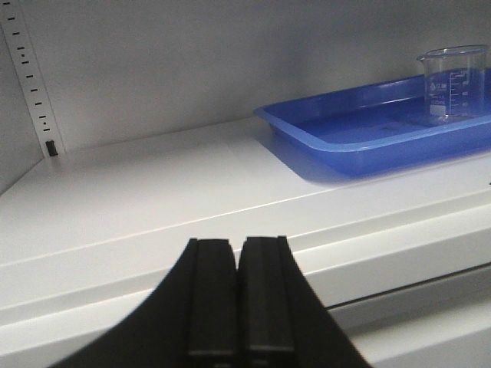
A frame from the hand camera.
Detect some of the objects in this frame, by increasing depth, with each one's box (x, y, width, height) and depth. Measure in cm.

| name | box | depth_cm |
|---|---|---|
| clear glass beaker | [417, 44, 72, 79] | 40.7 |
| blue plastic tray | [255, 76, 236, 100] | 43.9 |

